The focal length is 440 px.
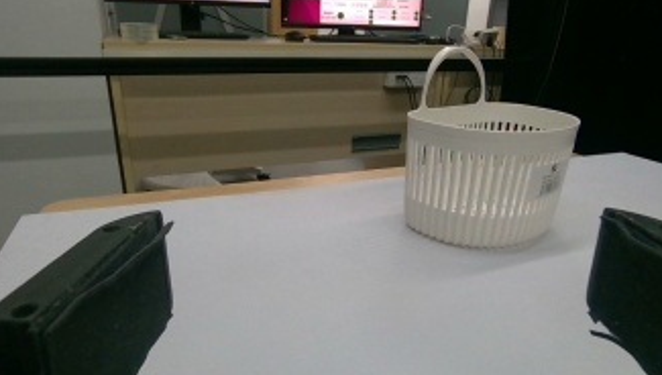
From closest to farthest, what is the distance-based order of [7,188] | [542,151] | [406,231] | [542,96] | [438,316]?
[438,316]
[542,151]
[406,231]
[7,188]
[542,96]

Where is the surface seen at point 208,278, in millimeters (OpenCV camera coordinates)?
(-87, 65, 315)

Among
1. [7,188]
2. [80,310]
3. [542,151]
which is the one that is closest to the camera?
[80,310]

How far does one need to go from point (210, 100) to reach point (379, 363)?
1316 mm

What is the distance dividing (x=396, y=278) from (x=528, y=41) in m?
1.333

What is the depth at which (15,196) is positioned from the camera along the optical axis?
125.6cm

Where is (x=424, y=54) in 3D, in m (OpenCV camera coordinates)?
(0.306, -0.435, 1.456)

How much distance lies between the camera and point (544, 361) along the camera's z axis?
241 millimetres

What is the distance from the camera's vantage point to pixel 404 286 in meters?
0.312

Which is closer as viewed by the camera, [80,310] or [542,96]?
[80,310]

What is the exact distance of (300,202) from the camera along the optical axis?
1.505 feet

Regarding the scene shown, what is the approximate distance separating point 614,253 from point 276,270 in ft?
0.876

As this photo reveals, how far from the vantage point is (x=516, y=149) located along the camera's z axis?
33.4 cm

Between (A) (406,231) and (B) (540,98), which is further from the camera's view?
(B) (540,98)

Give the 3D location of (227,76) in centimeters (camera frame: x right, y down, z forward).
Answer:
(-33.2, -35.5, 142.5)

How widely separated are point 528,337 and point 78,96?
1354 mm

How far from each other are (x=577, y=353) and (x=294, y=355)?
161mm

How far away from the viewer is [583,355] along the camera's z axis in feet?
0.808

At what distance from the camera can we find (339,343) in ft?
0.828

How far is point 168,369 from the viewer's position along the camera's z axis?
228 mm

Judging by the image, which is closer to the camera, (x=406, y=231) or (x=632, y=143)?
(x=406, y=231)

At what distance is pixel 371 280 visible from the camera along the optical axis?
31.9cm

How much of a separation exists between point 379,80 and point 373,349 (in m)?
1.488
